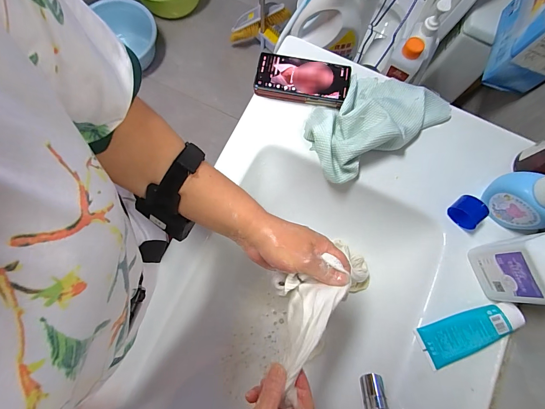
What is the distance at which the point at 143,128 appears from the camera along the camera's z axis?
1.007 ft

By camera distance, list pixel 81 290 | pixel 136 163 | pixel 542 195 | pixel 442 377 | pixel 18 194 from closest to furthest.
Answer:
pixel 18 194 → pixel 81 290 → pixel 136 163 → pixel 542 195 → pixel 442 377

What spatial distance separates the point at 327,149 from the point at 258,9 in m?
1.095

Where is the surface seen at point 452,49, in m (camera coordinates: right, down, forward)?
(0.495, -0.426, 0.827)

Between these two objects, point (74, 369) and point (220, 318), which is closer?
point (74, 369)

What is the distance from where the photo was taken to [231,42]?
1.457 meters

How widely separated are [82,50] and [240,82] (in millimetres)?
1343

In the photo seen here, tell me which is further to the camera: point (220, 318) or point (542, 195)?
point (220, 318)

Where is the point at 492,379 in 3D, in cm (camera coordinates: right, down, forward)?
(31.5, 25.0, 42.9)

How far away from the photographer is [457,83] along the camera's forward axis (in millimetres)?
882

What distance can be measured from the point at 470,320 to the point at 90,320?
0.479 m

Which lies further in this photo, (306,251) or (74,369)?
(306,251)

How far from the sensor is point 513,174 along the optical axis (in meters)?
0.441

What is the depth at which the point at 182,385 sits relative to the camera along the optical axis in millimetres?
505

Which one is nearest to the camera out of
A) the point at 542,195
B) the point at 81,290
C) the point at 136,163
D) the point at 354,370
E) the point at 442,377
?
the point at 81,290

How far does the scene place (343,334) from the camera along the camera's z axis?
550 millimetres

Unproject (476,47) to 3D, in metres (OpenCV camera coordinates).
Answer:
(0.537, -0.413, 0.788)

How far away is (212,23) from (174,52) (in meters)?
0.241

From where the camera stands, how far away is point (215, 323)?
552 mm

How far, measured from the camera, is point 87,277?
17.6 centimetres

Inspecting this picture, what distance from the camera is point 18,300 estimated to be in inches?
5.90

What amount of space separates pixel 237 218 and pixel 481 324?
384 millimetres

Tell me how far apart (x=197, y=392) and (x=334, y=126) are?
506 mm
